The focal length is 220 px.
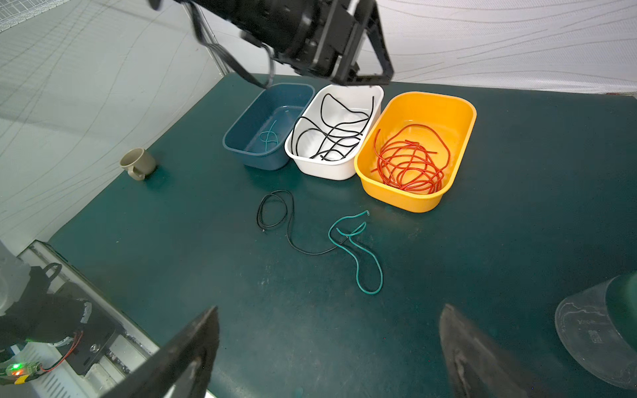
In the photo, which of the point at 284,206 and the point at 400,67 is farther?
the point at 400,67

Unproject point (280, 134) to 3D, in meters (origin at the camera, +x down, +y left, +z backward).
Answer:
(-0.143, 0.129, -0.590)

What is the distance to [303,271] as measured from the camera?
37.3 centimetres

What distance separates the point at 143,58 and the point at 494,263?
97.8 centimetres

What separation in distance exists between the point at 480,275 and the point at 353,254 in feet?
0.596

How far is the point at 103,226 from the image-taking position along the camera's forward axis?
1.755 ft

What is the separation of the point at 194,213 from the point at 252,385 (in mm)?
342

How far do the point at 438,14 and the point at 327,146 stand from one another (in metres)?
0.364

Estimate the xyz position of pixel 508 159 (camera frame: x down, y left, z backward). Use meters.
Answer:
(-0.055, -0.328, -0.413)

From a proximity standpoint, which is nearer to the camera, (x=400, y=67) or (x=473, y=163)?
(x=473, y=163)

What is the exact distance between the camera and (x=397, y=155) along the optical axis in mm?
462

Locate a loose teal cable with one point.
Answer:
(381, 271)

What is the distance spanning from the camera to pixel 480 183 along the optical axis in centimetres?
39.7

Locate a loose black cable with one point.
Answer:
(271, 214)

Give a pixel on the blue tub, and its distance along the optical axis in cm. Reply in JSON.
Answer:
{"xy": [248, 121], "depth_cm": 57.8}

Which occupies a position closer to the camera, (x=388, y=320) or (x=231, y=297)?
(x=388, y=320)

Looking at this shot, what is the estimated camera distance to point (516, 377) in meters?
0.061

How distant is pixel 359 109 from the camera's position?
0.569 metres

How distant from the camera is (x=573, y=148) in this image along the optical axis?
0.398 metres

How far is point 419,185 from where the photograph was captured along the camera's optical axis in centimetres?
41.0
